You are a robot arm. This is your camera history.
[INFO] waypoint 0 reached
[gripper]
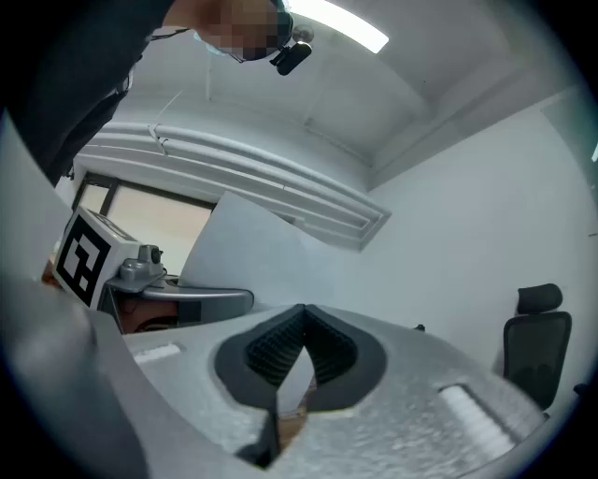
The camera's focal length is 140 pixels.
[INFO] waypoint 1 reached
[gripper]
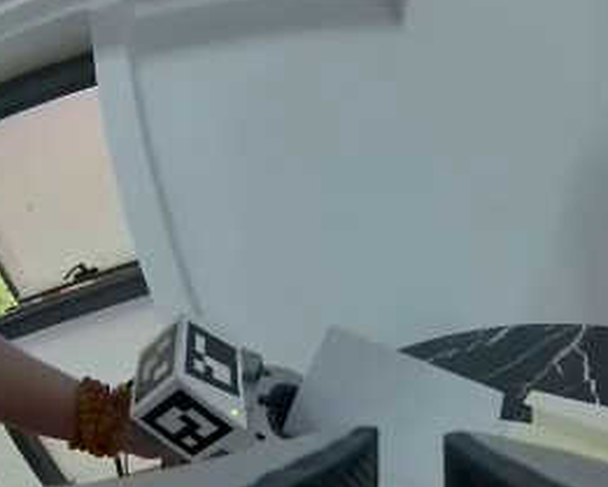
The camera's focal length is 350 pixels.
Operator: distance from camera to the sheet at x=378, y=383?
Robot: around 0.35 m
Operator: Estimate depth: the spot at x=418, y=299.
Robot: around 1.31 m
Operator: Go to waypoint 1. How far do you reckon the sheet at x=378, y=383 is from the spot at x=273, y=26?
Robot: around 1.20 m
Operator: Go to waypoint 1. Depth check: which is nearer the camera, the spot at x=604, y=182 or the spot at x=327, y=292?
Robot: the spot at x=604, y=182
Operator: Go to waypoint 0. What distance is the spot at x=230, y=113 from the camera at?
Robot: around 1.46 m
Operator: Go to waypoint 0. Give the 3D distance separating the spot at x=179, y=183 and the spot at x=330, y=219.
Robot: around 1.85 m
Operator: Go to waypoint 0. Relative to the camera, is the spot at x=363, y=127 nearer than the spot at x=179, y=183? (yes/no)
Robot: no
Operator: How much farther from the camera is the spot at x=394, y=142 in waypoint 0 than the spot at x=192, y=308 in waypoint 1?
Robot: 0.60 m
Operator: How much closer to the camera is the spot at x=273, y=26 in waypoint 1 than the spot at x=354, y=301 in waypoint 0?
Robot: 0.65 m
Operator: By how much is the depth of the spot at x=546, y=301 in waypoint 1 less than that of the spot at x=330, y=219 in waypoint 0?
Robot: 1.06 m
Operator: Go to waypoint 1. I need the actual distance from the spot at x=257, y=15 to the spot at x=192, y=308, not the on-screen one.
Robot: around 0.99 m
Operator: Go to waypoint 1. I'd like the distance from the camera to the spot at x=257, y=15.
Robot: around 1.12 m
